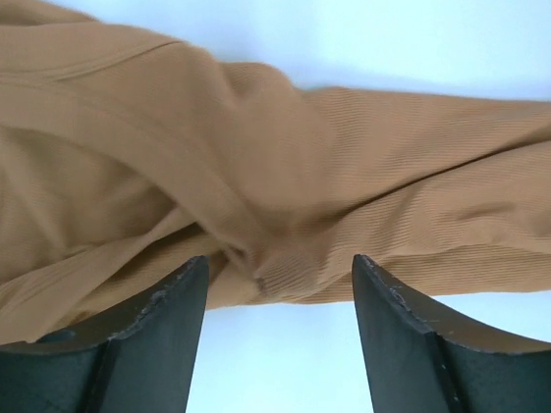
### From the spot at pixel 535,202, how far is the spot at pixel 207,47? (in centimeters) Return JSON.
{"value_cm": 20.4}

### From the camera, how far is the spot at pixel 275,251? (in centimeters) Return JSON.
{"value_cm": 19.1}

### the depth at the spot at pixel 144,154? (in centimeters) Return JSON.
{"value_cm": 18.1}

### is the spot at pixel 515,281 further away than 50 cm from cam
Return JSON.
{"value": false}

